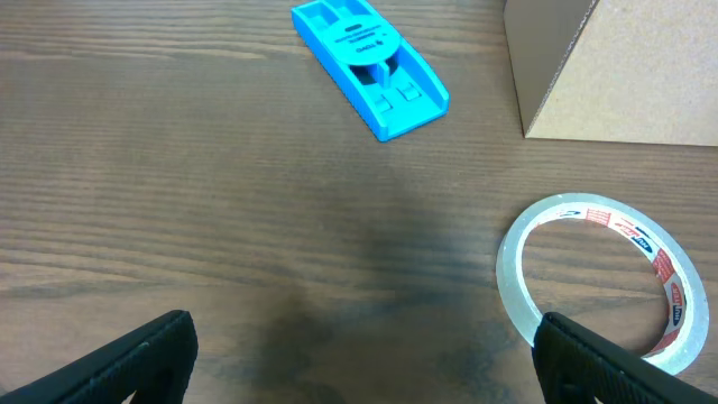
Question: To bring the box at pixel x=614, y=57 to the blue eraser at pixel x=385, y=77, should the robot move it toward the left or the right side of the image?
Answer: left

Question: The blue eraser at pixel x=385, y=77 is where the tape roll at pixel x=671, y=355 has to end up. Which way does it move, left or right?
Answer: left

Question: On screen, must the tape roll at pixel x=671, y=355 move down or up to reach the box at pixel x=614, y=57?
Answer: up

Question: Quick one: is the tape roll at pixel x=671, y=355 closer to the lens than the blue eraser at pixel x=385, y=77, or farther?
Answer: closer

